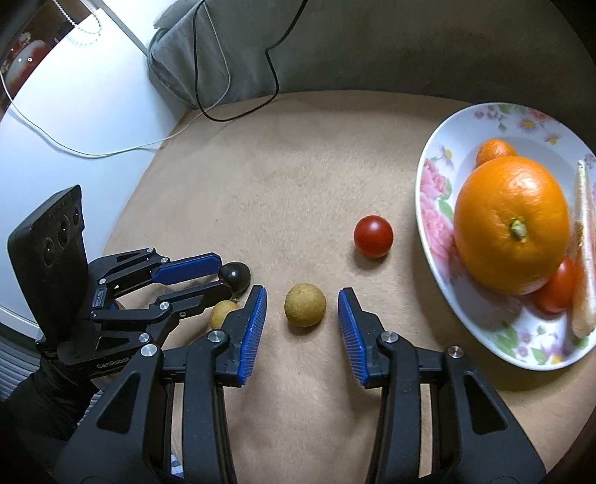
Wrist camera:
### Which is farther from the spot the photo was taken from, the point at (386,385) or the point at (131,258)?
That's the point at (131,258).

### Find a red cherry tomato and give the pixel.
(373,236)

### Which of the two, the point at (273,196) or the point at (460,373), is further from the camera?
The point at (273,196) is the more distant one.

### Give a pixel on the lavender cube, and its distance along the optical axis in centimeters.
I can't answer that: there isn't a lavender cube in the photo.

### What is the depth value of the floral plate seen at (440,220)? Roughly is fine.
Roughly 11 cm from the viewpoint.

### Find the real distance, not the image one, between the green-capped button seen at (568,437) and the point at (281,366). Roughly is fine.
This photo doesn't show any green-capped button.

